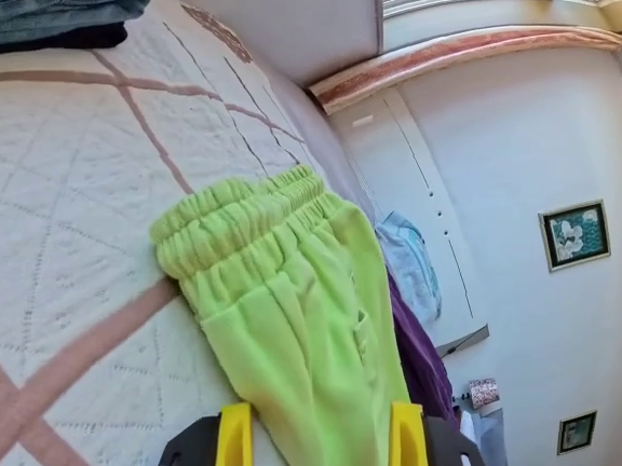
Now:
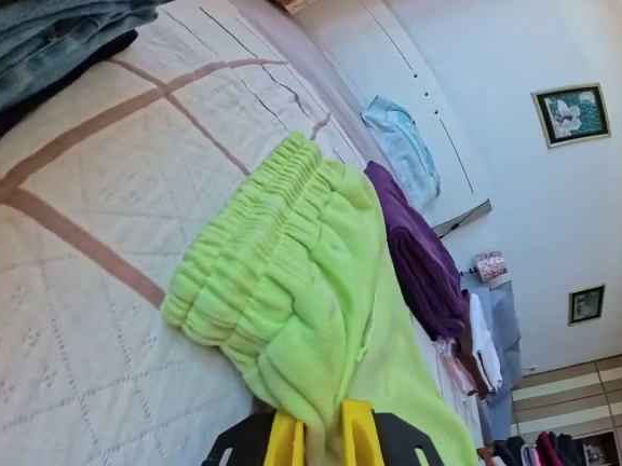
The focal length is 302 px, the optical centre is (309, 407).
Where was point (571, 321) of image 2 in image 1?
[560, 451]
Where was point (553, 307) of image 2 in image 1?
[543, 437]
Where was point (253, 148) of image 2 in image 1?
[207, 168]
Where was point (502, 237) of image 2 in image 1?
[497, 365]
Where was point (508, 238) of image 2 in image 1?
[502, 366]
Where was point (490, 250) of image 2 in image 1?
[484, 377]
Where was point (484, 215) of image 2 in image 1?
[481, 340]
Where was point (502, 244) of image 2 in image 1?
[497, 371]
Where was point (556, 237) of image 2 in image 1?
[551, 365]
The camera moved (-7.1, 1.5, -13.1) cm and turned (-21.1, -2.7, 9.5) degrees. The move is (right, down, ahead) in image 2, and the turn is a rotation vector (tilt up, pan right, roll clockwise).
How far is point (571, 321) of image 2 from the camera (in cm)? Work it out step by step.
In image 1: (560, 451)
Lens distortion: too large to triangulate
Depth ≈ 288.9 cm
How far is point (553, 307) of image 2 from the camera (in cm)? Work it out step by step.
In image 1: (543, 437)
Lens distortion: too large to triangulate
Depth ≈ 278.7 cm
